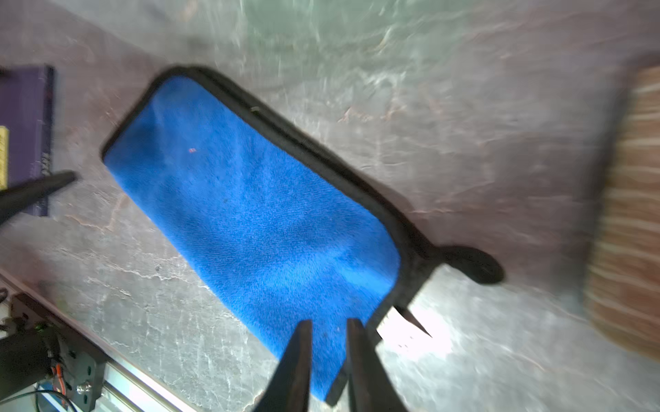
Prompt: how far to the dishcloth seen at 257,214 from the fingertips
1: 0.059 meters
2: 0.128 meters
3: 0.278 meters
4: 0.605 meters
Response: 2

